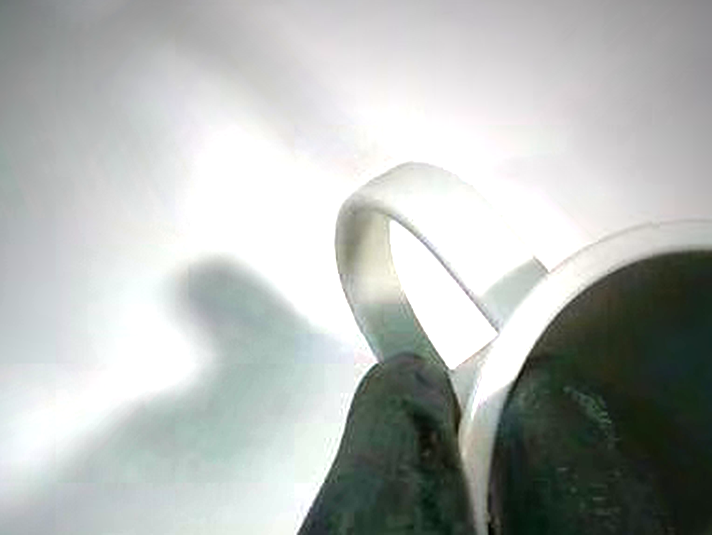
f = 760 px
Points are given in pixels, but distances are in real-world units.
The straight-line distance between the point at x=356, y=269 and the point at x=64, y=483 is 9.4 cm.
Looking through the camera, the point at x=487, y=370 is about 8.3 cm away.
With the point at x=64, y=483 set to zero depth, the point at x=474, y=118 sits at 4.2 cm.
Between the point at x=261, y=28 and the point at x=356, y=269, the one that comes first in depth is the point at x=356, y=269.
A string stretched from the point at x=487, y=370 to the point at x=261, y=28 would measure 16.3 cm.
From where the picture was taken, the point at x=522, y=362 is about 8.4 cm away.
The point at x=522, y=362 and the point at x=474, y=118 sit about 15.3 cm from each other.
